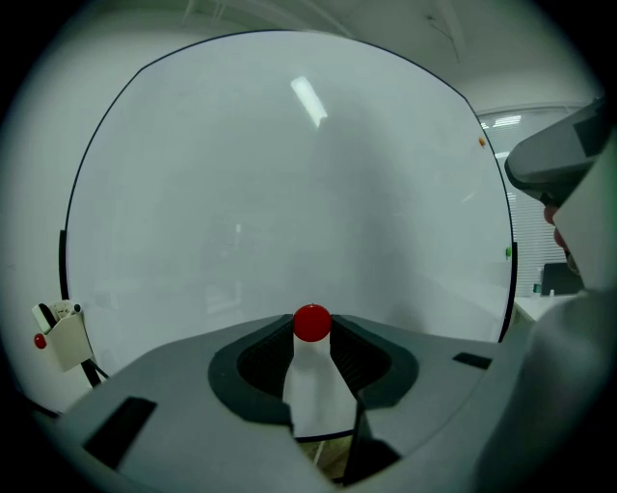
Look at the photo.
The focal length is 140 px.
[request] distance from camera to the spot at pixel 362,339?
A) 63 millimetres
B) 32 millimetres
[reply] A
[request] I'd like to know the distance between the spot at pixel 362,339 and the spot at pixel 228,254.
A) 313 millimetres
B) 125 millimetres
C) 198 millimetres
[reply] B
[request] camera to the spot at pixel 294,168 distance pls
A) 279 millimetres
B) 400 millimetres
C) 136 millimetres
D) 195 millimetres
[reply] C
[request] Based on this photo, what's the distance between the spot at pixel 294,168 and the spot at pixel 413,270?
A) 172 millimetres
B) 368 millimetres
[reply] A
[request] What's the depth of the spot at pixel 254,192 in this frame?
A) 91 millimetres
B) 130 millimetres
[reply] B
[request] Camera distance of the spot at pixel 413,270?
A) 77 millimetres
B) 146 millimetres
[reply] B
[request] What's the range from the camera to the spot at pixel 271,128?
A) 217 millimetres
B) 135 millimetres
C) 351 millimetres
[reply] B
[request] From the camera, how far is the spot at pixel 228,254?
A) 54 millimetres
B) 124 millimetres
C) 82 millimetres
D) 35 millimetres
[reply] B
